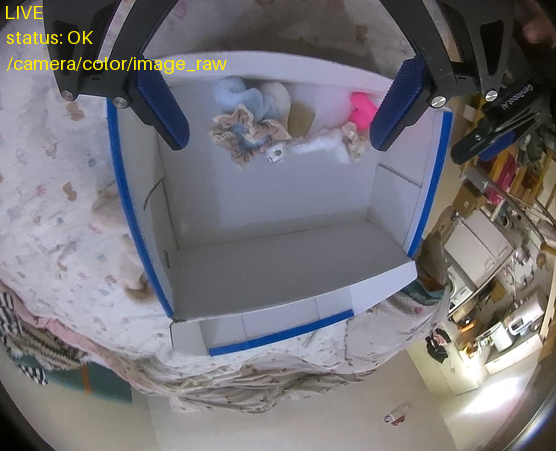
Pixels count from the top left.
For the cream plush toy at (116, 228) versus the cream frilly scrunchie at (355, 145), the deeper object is the cream frilly scrunchie.
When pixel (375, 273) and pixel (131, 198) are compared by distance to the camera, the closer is pixel (131, 198).
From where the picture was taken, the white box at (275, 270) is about 26.8 cm away.
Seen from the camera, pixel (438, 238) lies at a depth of 68.0 cm.
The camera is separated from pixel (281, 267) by 27.4 cm.
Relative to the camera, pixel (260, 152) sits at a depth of 21.0 cm.
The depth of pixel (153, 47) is 14.0 cm.
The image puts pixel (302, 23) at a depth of 16.3 cm.
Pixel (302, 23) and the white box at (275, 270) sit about 30.1 cm from each other.
